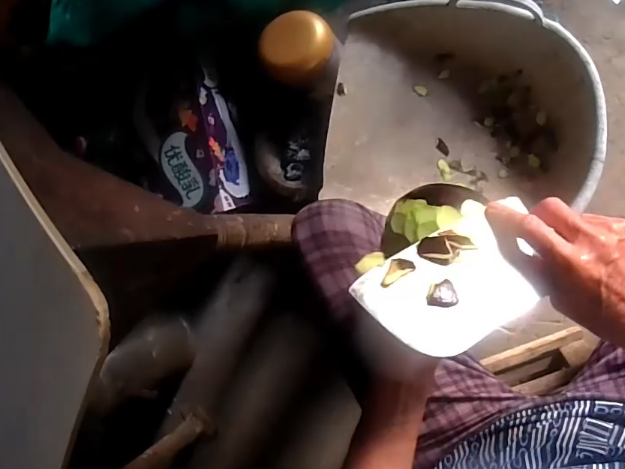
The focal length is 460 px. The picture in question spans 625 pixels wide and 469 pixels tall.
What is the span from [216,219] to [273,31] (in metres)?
0.383

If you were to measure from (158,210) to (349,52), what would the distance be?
0.451 metres

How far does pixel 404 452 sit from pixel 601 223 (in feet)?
0.783

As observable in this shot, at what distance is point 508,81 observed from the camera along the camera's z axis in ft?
2.501

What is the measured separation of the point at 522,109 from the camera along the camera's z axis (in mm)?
764

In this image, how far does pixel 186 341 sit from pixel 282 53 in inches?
25.95

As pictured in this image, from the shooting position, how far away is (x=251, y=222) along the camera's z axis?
1.984ft

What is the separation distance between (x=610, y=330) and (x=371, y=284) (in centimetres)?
16.2

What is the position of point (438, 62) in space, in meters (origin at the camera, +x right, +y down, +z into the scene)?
(0.205, -0.309, 0.752)

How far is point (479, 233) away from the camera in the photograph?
0.304 m

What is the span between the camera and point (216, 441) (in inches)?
38.71

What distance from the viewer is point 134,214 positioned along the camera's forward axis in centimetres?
41.9

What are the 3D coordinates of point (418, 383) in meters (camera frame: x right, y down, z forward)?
(0.082, 0.117, 0.341)

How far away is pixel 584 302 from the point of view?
0.827 ft

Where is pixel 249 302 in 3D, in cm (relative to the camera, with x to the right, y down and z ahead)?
(-13.3, 13.8, 95.5)

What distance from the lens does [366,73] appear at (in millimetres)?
742

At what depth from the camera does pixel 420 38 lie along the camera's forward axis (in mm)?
733
